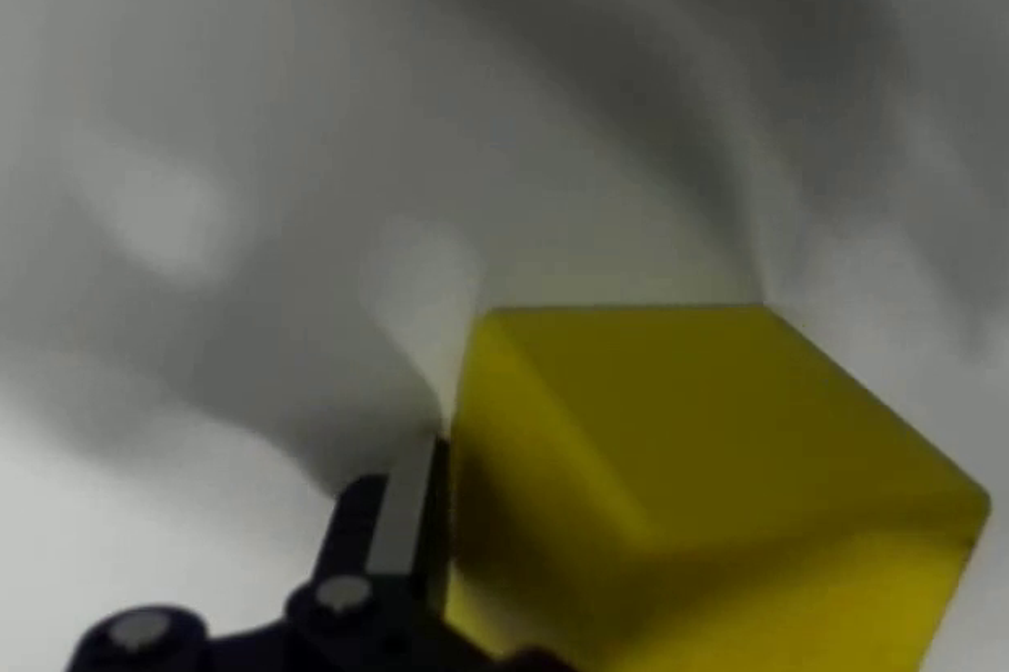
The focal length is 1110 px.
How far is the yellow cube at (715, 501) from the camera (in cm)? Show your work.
Physical size ≈ 6.8 cm
Opposite edges: (457, 382), (946, 609)
Apparent size = √((946 - 457)² + (609 - 382)²) = 539 px
Distance = focal length × physical size / apparent size = 1110 × 6.8 / 539 = 14.0 cm
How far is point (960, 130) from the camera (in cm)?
16.7
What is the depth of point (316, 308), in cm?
13.9
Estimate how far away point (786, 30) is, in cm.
14.6
